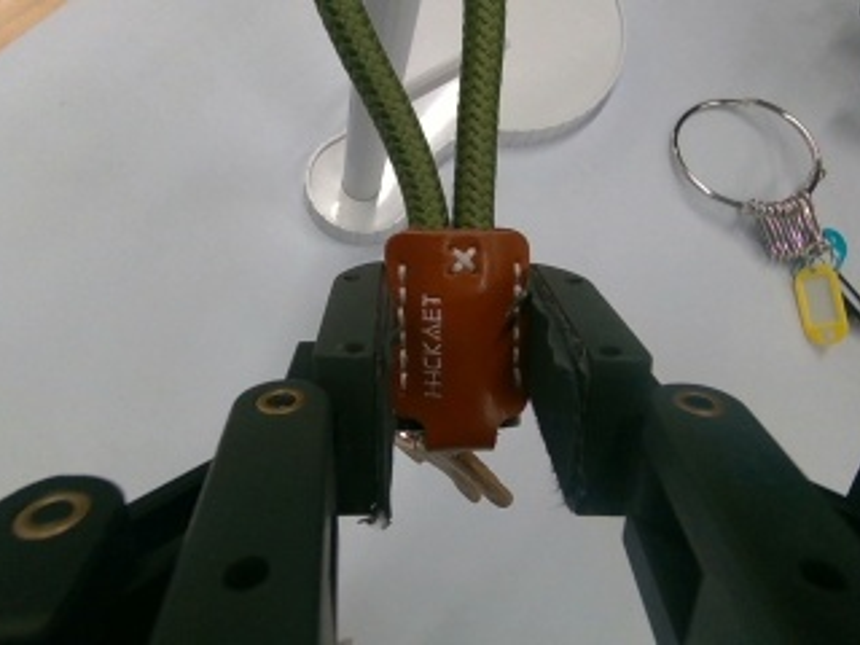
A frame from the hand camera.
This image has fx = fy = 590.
Input: How long is the yellow key tag, as best you can tell? Tell me briefly.
Output: The longest visible dimension of the yellow key tag is 5 centimeters.
